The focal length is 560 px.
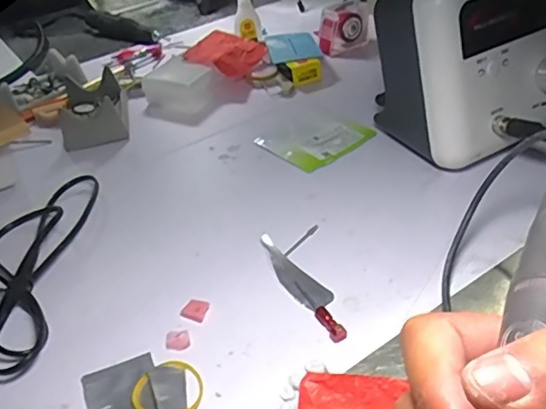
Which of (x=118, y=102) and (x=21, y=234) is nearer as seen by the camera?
(x=21, y=234)

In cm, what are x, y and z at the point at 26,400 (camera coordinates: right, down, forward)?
(-14.5, 11.5, 33.4)

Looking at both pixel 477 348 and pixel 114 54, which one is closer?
pixel 477 348

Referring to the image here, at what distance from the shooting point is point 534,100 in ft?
1.546

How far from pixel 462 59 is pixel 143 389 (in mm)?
320

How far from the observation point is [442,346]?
0.597ft

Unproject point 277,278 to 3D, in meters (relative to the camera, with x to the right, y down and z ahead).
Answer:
(0.003, 0.052, 0.397)

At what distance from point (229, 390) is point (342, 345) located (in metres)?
0.073

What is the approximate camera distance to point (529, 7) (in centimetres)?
43.4

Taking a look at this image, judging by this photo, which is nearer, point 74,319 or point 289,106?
point 74,319

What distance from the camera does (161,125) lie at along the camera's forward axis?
1.950ft

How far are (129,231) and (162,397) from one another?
0.165m

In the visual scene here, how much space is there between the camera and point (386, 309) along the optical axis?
0.366 meters

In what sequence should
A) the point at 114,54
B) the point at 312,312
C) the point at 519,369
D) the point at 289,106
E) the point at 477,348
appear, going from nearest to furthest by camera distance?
the point at 519,369
the point at 477,348
the point at 312,312
the point at 289,106
the point at 114,54

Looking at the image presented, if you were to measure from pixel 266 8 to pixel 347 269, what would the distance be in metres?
0.574

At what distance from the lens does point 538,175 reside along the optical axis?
45.8cm

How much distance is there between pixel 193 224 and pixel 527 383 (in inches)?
13.32

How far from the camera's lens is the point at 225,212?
466 mm

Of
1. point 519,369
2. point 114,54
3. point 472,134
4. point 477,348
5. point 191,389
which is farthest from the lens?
point 114,54

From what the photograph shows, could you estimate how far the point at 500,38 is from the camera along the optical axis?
431 millimetres

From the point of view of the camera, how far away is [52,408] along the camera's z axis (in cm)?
32.8

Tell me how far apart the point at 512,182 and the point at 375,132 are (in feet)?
0.431

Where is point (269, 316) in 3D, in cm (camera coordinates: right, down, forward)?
(-0.2, 7.3, 37.2)
